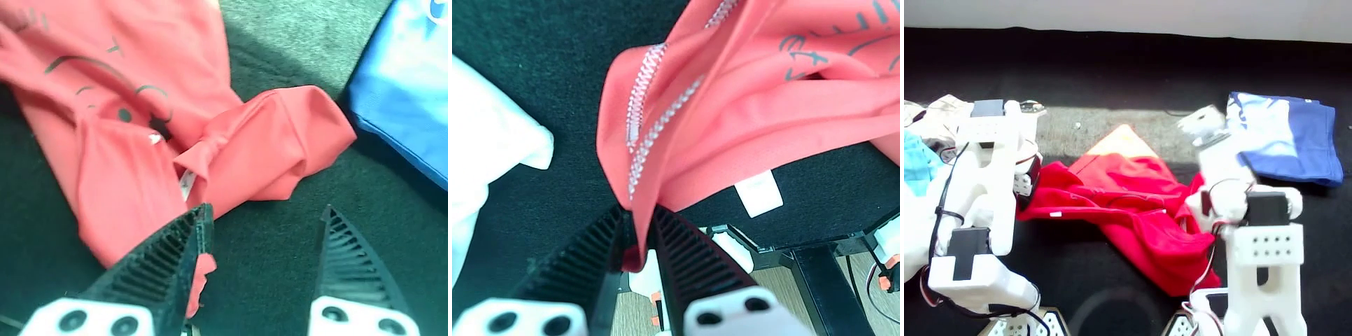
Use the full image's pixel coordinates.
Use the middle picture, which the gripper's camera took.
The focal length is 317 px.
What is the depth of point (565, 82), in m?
0.152
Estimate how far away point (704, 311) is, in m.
0.076
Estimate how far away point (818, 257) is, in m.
0.289
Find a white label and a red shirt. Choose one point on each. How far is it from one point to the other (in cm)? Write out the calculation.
White label: at (760, 193), depth ≈ 22.8 cm
Red shirt: at (746, 106), depth ≈ 14.6 cm
Difference in the image plane ≈ 5.7 cm
Depth difference = 22.8 - 14.6 = 8.2 cm
Total distance = √(difference in the image plane² + depth difference²) = √(5.7² + 8.2²) = 10.0 cm
